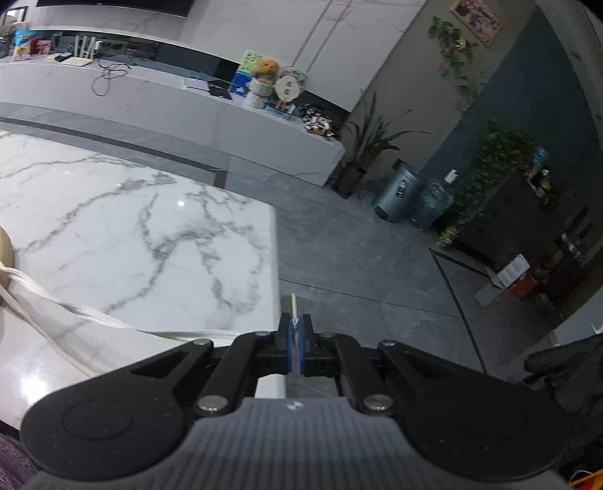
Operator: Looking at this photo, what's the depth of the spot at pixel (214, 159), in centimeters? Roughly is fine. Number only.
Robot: 151
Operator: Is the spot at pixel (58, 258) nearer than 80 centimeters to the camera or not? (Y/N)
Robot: Y
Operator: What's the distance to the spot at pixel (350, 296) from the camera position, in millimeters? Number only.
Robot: 1261
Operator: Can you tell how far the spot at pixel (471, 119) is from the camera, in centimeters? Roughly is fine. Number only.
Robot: 172
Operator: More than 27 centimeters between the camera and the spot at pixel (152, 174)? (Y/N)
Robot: Y
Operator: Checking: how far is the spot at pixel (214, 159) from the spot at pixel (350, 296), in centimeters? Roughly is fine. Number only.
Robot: 106
